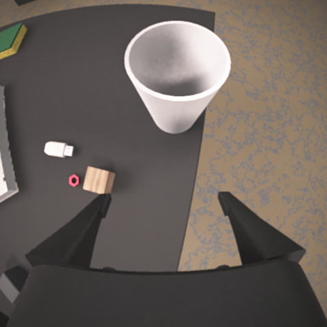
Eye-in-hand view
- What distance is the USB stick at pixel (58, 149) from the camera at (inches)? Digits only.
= 8.9
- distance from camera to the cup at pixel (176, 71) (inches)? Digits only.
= 7.5
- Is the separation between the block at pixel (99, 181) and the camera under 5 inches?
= no
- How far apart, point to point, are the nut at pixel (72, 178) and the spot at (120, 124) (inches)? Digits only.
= 3.6
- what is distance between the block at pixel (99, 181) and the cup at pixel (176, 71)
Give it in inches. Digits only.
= 5.7
